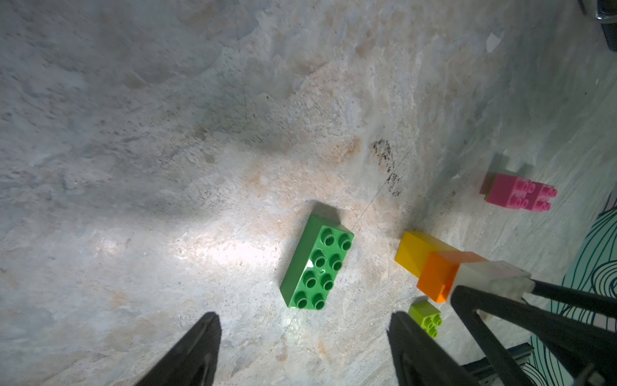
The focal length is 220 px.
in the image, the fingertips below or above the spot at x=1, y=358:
above
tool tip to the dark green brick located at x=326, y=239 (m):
0.069
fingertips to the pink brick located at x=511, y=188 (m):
0.260
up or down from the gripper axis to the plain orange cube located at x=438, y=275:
down
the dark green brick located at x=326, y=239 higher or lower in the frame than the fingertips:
higher
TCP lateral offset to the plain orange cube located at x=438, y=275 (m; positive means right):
+0.110
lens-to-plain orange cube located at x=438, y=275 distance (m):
0.178
